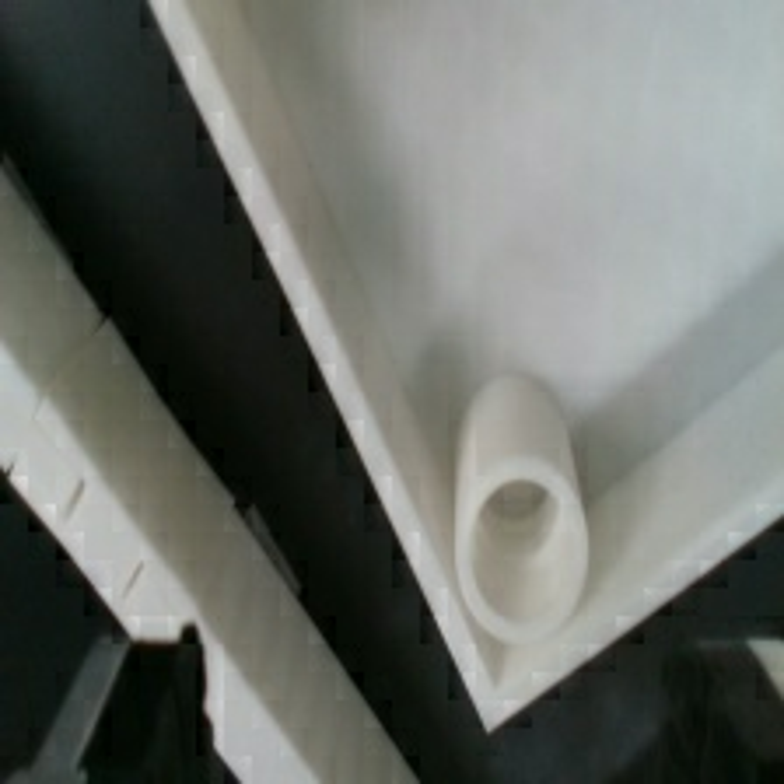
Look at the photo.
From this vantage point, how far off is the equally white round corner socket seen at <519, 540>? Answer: 16.1 centimeters
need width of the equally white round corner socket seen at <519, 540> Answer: 3.1 centimeters
